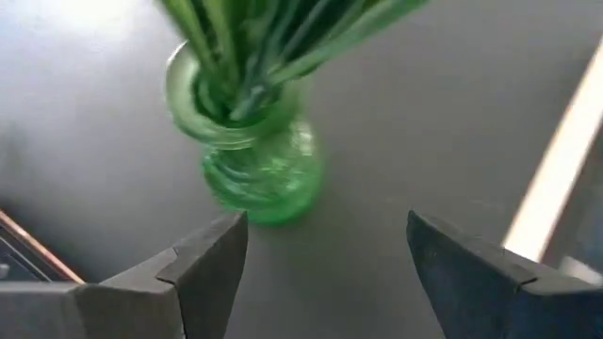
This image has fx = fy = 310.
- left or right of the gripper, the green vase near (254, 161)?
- Left.
